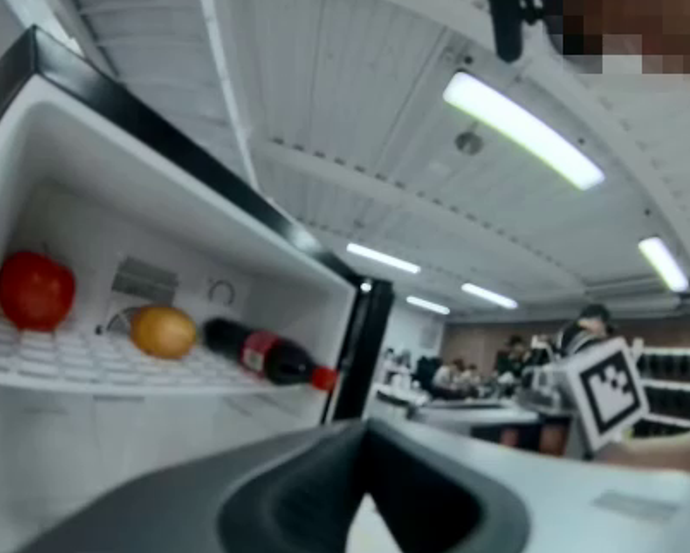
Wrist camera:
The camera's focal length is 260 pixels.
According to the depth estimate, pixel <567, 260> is 9.3 feet from the camera.
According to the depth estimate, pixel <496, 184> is 7.2 feet from the camera.
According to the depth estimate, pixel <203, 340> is 1.2 feet from the camera.
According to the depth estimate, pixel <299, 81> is 5.9 feet from the camera.
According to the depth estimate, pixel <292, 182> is 10.8 feet from the camera.
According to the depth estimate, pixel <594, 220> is 6.5 feet from the camera.
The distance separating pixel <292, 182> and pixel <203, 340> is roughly 10.6 feet.
